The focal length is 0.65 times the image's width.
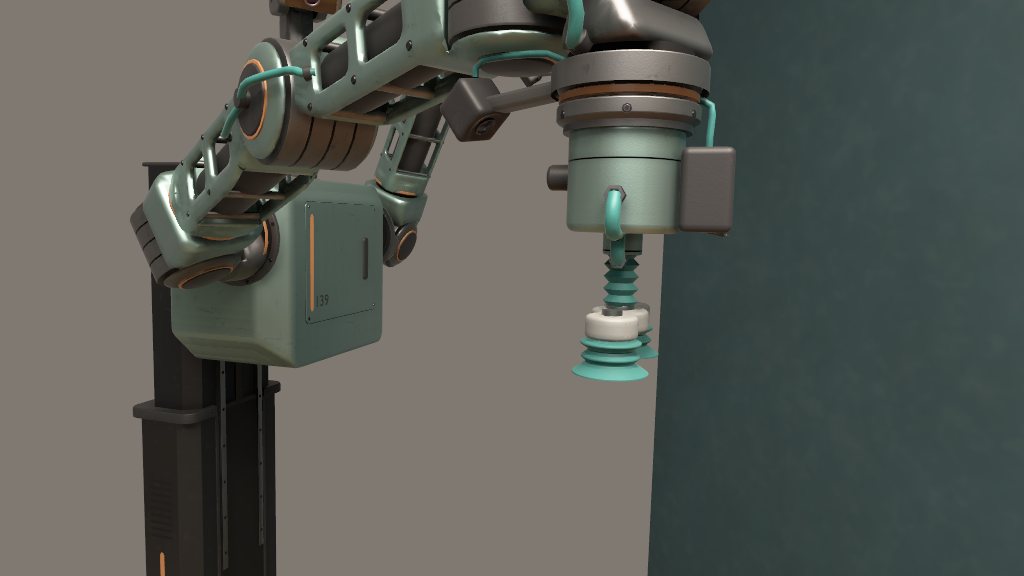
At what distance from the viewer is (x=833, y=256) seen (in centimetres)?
136.5

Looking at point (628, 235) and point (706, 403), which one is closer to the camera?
point (628, 235)

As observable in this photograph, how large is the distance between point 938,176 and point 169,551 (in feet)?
4.674

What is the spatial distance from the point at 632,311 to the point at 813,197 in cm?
126.2

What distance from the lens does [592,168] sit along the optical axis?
0.932 ft

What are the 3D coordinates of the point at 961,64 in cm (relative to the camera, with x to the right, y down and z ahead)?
(76.6, -38.1, 114.0)

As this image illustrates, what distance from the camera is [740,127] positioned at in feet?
5.166

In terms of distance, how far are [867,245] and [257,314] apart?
1.113m

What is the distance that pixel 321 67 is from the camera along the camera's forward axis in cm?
47.5

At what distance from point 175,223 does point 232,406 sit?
474 millimetres

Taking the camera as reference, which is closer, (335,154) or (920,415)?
(335,154)

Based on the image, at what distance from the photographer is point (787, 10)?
145.1 cm

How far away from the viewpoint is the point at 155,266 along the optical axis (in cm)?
76.9

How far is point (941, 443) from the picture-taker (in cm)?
118.4

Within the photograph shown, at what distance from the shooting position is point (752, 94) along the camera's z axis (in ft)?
5.055

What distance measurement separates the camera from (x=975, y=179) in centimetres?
112.5

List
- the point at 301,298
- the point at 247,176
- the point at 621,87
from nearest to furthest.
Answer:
the point at 621,87 < the point at 247,176 < the point at 301,298

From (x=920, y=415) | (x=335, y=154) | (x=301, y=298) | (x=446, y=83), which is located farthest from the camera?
(x=920, y=415)

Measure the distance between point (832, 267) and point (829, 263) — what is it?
0.011 meters

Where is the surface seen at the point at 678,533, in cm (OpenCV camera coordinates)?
(44.7, 66.0, 179.8)

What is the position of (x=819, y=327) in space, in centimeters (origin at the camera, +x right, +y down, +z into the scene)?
(64.3, 8.3, 139.8)

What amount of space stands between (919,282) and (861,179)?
230 mm
